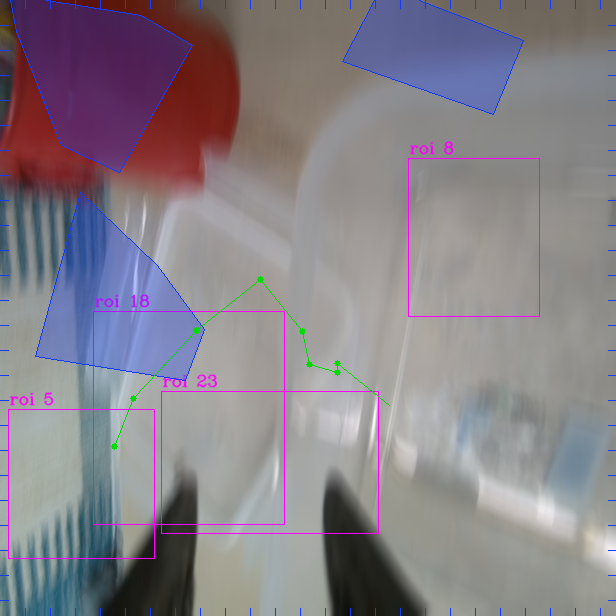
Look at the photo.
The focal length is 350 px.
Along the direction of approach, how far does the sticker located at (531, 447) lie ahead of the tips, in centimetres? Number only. 3.7
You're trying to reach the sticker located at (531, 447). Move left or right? right
